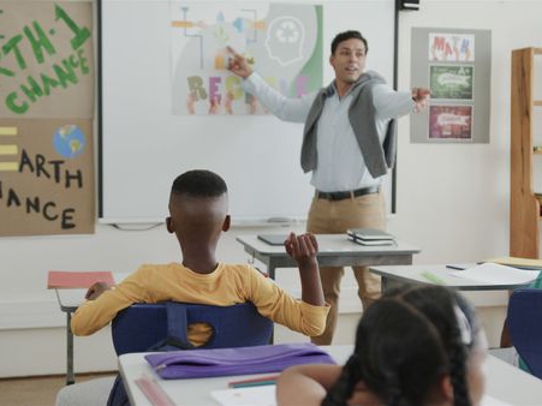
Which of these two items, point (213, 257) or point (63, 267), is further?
point (63, 267)

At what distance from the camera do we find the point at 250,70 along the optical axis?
4.55 metres

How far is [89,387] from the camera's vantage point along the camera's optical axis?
234cm

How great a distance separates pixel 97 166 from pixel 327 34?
4.64 feet

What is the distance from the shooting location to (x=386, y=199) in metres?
4.86

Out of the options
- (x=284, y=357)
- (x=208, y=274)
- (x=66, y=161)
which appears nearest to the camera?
(x=284, y=357)

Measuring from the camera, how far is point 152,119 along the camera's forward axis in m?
4.48

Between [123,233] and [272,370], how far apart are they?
307cm

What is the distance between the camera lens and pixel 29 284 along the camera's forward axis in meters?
4.40

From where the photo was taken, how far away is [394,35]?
4.78m

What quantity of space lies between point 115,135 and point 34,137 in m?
0.40

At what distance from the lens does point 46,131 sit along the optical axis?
4357 mm

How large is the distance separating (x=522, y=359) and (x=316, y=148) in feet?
7.59

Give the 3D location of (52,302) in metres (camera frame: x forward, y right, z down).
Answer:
(4.40, -1.11, 0.50)

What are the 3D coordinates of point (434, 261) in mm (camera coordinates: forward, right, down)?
(4997, 936, 334)

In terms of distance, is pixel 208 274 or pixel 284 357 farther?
pixel 208 274

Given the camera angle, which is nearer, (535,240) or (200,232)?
(200,232)

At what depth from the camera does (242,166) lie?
4.64m

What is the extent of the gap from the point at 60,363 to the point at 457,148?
2.47 metres

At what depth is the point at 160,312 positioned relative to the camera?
6.31 ft

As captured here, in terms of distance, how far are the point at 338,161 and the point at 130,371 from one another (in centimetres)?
290

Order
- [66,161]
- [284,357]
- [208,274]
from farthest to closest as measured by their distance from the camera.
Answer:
[66,161]
[208,274]
[284,357]

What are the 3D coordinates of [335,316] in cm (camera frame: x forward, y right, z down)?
(425, 32, 55)
